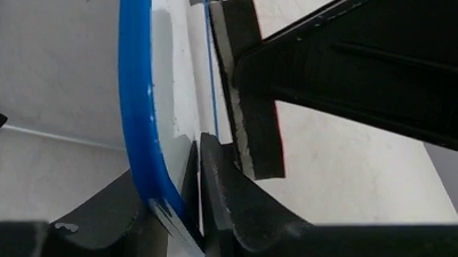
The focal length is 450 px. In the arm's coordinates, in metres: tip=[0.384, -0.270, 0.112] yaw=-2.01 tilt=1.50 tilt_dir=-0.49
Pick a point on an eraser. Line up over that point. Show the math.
Eraser: pixel (252, 86)
Where the gripper would land: (35, 223)
Gap right in the picture ≈ 0.014 m
Gap up in the picture ≈ 0.018 m
Picture right, in the arm's axes = (cos(yaw), sin(yaw)) = (cos(-2.01), sin(-2.01)) = (-0.425, -0.905)
Picture up, in the arm's axes = (-sin(yaw), cos(yaw)) = (0.905, -0.425)
Move = gap right × picture right + gap up × picture up = 0.014 × (-0.425, -0.905) + 0.018 × (0.905, -0.425) = (0.010, -0.020) m
Target = tip + move = (0.384, -0.270) + (0.010, -0.020) = (0.394, -0.290) m
Distance to move = √(0.010² + (-0.020)²) = 0.022 m
Lined up already (within 0.02 m)? 0.022 ≥ 0.02, so no
